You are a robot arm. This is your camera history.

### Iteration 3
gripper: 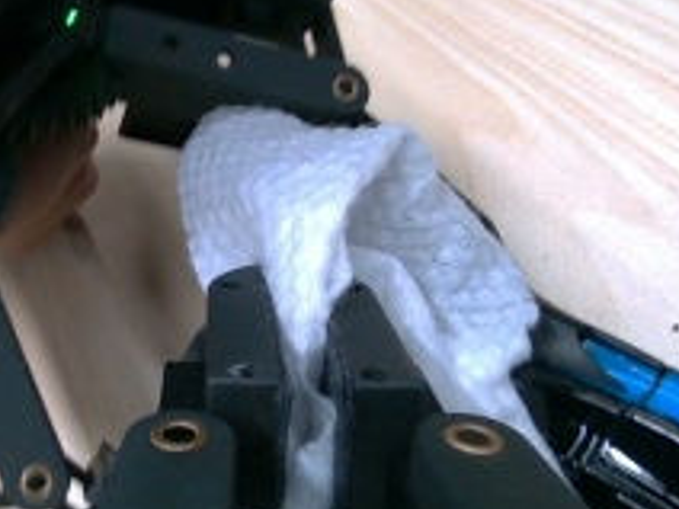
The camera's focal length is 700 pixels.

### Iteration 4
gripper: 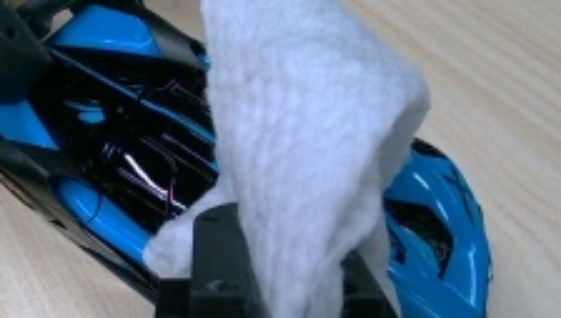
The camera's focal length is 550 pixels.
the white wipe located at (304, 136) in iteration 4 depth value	87 mm
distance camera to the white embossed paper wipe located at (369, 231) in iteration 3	104 mm

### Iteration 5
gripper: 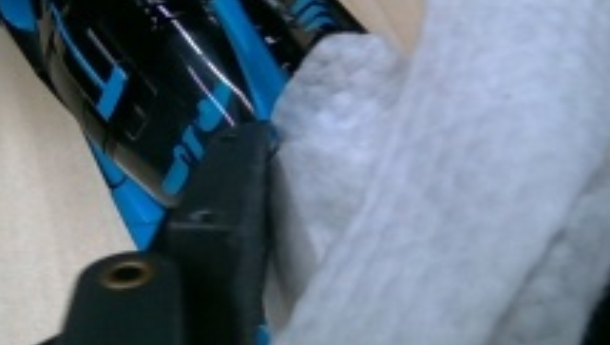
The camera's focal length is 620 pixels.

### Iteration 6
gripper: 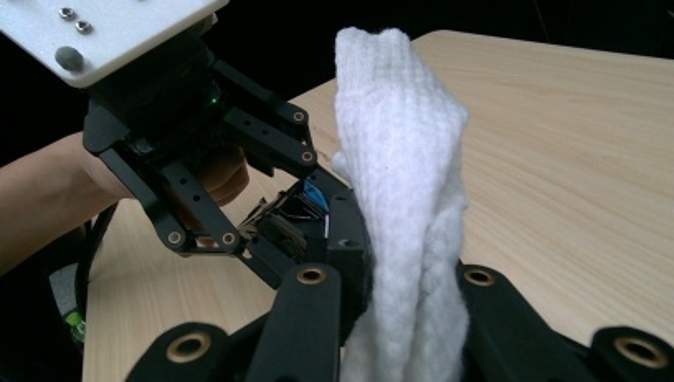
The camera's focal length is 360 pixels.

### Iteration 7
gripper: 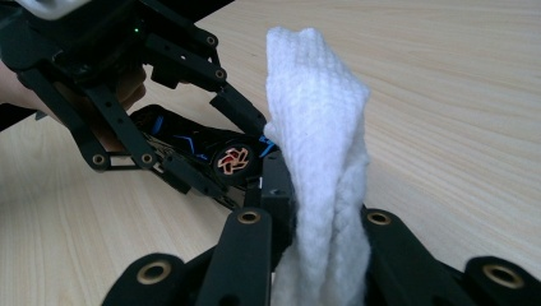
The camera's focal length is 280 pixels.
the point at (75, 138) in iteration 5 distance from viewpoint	165 mm
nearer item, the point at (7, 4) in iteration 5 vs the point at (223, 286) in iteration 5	the point at (223, 286) in iteration 5
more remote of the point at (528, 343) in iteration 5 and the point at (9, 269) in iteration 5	the point at (9, 269) in iteration 5
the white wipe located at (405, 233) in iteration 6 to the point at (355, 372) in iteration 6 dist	31 mm
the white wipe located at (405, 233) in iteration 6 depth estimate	77 mm
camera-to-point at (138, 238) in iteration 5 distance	143 mm
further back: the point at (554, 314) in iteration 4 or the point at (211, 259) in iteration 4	the point at (554, 314) in iteration 4
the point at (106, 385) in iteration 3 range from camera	160 mm
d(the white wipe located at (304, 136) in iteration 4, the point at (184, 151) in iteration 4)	55 mm
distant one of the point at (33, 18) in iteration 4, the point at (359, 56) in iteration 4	the point at (33, 18) in iteration 4
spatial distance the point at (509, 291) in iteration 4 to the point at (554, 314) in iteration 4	10 mm
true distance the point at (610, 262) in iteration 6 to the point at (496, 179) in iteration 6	99 mm
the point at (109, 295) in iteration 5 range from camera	66 mm
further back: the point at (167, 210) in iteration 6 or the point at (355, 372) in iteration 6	the point at (167, 210) in iteration 6
